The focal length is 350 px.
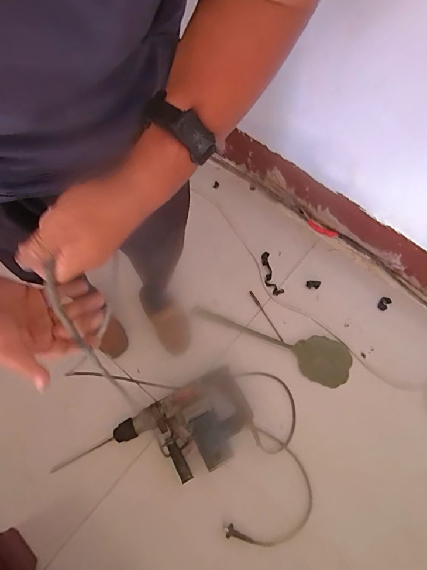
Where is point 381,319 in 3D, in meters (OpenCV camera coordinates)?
(0.540, 0.110, 1.140)

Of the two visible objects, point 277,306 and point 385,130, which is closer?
point 385,130

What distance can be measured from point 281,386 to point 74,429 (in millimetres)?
593

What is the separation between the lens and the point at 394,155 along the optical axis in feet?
3.079

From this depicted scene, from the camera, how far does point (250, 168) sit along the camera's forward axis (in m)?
1.308

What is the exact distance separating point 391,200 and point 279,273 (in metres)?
0.393

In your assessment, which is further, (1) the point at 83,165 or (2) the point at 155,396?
(2) the point at 155,396

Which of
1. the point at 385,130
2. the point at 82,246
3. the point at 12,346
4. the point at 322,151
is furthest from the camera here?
the point at 322,151

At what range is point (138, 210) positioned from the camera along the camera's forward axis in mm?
316

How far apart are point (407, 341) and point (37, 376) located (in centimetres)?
109.0

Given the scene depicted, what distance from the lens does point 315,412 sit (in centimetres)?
102.5

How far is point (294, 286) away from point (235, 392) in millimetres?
412

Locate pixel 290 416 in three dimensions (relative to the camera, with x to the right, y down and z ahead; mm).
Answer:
(221, 380, 1021)

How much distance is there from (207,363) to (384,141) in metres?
0.768

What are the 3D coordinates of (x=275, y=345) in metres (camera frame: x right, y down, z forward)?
(0.193, 0.188, 1.101)

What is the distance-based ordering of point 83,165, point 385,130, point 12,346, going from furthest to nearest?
1. point 385,130
2. point 83,165
3. point 12,346

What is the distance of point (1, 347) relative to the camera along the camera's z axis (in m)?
0.350

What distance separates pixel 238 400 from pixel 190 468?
214 mm

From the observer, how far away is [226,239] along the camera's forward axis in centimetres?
123.7

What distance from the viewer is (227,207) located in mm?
1284

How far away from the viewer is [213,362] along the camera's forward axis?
1.025 m

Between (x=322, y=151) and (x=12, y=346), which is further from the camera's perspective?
(x=322, y=151)

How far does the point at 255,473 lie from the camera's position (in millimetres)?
885
